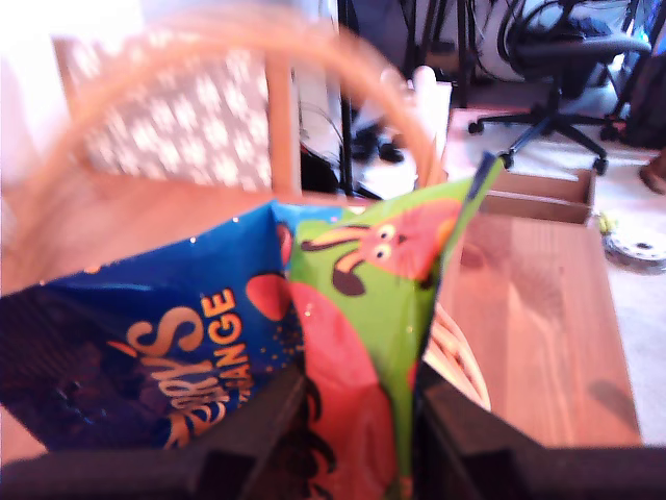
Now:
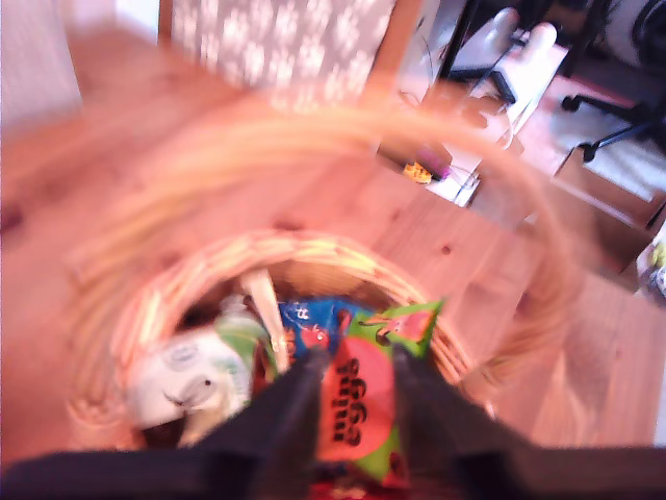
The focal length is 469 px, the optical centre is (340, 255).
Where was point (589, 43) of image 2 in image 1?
[471, 75]
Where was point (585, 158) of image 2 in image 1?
[506, 166]
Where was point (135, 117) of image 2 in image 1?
[74, 230]
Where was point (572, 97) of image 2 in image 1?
[475, 121]
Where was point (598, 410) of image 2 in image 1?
[560, 317]
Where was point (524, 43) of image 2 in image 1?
[413, 89]
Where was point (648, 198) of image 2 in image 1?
[575, 178]
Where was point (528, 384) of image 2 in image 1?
[490, 318]
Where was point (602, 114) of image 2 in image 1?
[505, 126]
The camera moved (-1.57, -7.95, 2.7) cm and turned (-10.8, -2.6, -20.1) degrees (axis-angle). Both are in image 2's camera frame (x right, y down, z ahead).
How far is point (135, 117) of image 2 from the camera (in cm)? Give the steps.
Same point in image 1: (74, 230)
Lens distortion: small
Without the rotation = (74, 230) rotated by (10.8, 2.6, 20.1) degrees = (130, 53)
Disparity in y = 53 - 117 = -64 px
Pixels from centre = 53 - 255 = -202 px
Depth = (focal length * move down - pixels from centre * move ahead) / disparity = (469 * (-7.95) - (-202) * 2.7) / (-64) = (-3728.55 - (-545.4)) / (-64) = -3183.15 / (-64) = 49.7 cm
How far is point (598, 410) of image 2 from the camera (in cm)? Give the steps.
Same point in image 1: (560, 317)
Lens distortion: small
Without the rotation = (560, 317) rotated by (10.8, 2.6, 20.1) degrees = (561, 306)
Disparity in y = 306 - 410 = -104 px
Pixels from centre = 306 - 255 = 51 px
Depth = (focal length * move down - pixels from centre * move ahead) / disparity = (469 * (-7.95) - 51 * 2.7) / (-104) = (-3728.55 - 137.7) / (-104) = -3866.25 / (-104) = 37.2 cm
